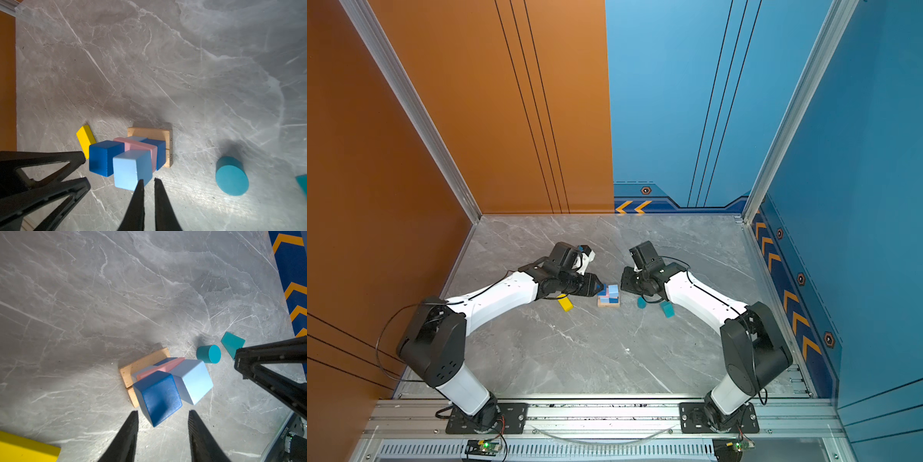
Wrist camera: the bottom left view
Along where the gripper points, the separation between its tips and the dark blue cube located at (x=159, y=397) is 1.4 cm.
